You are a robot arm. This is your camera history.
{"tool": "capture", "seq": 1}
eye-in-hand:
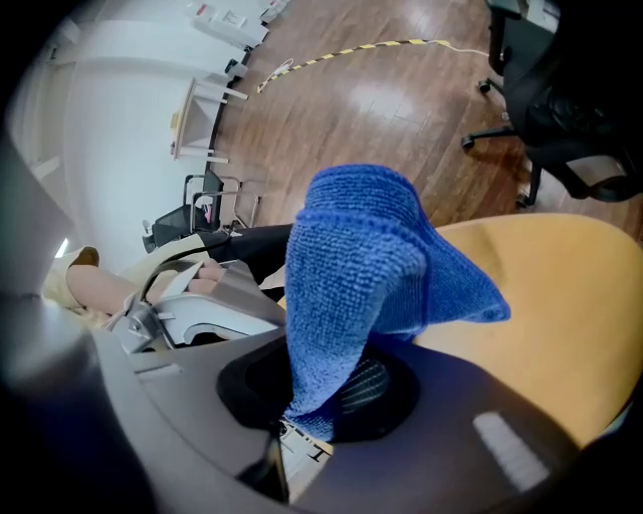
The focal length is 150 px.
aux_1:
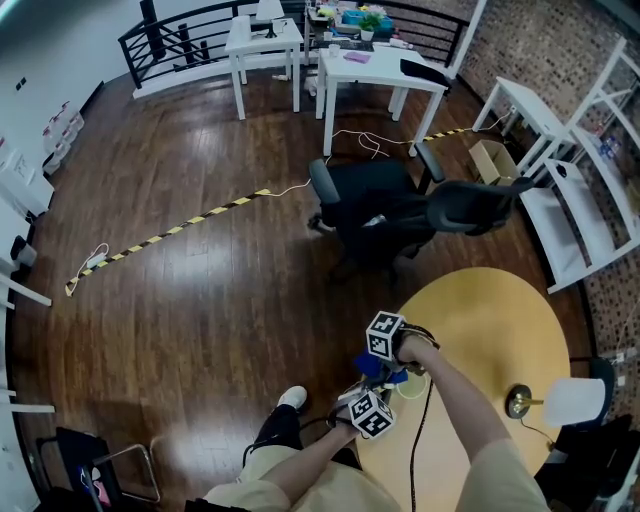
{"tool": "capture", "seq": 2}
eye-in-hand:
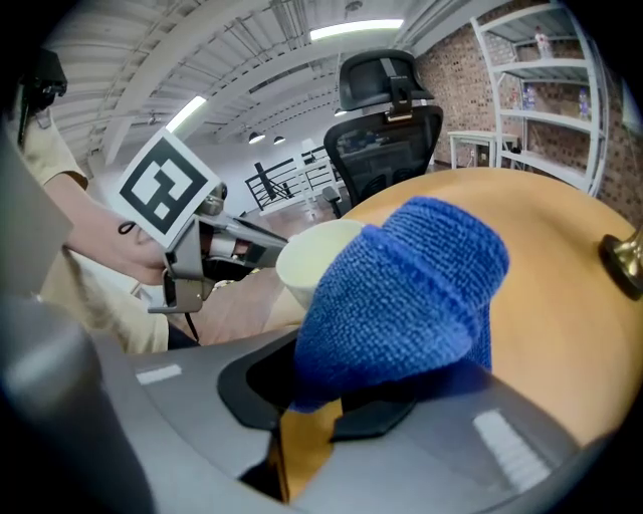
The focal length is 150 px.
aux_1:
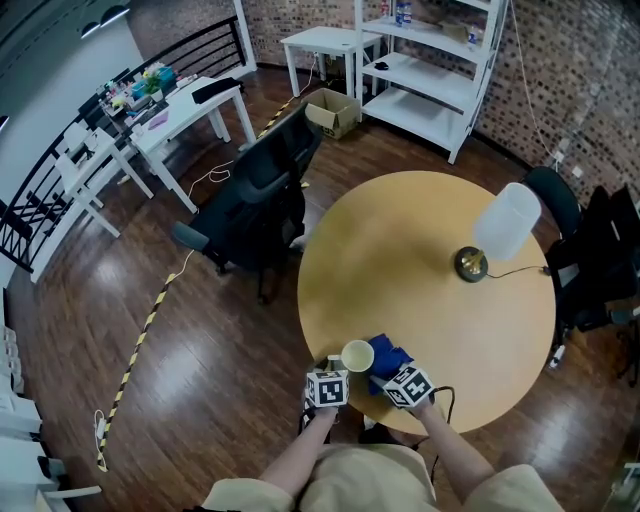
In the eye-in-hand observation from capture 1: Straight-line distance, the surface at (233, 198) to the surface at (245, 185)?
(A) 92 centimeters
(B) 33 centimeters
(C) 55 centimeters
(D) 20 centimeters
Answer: (B)
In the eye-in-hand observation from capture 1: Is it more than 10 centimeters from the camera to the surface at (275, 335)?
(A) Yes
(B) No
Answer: (B)
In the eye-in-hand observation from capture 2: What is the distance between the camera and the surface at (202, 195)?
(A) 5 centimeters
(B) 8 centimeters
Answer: (B)
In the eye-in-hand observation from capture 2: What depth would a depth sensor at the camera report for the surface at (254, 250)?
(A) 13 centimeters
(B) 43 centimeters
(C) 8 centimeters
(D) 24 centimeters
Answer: (A)
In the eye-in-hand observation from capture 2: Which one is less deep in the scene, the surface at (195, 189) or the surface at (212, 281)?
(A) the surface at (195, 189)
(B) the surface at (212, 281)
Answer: (A)
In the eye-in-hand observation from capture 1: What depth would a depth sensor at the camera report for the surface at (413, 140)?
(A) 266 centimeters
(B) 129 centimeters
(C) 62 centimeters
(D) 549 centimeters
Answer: (C)
